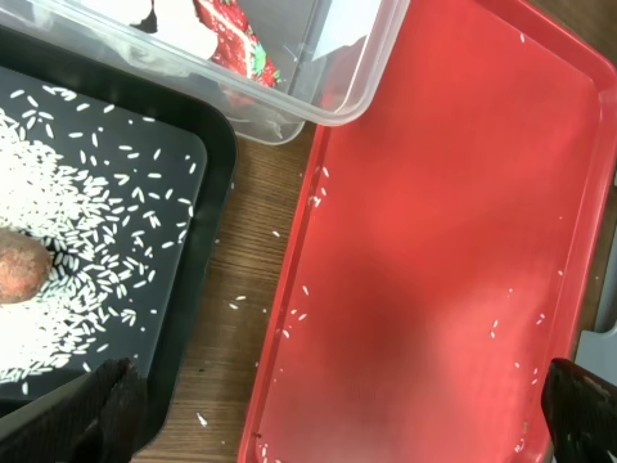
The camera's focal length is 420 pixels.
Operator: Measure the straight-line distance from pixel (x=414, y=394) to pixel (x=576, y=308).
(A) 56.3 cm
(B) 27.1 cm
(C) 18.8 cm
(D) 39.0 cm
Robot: (C)
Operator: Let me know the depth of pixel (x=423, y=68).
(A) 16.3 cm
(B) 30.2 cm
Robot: (B)
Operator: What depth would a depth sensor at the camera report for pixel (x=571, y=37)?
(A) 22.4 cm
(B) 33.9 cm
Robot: (B)
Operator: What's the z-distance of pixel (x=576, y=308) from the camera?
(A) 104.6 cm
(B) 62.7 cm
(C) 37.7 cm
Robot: (C)
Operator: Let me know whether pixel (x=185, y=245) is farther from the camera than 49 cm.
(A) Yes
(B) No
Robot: (B)
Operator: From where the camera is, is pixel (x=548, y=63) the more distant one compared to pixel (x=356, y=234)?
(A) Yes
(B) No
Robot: (A)
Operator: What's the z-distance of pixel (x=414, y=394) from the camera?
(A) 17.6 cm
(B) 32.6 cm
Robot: (B)
